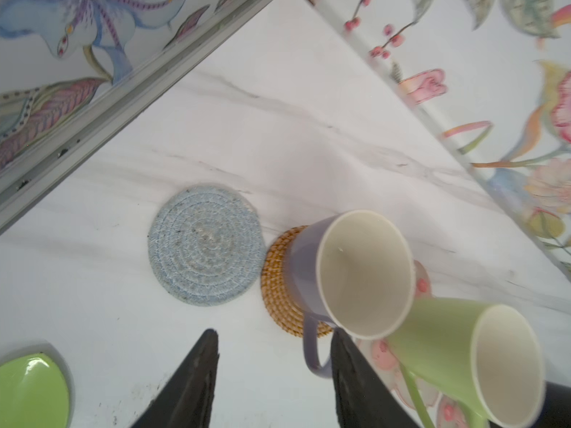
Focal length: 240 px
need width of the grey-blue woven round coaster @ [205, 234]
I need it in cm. Close to 10.6 cm.
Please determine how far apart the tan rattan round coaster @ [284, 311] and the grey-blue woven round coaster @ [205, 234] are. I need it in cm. ~10.7 cm
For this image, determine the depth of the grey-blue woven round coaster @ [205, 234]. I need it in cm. Roughly 23.8 cm.
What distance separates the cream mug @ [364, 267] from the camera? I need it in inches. It's 9.2 in away.
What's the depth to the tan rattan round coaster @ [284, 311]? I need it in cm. Maybe 24.5 cm.
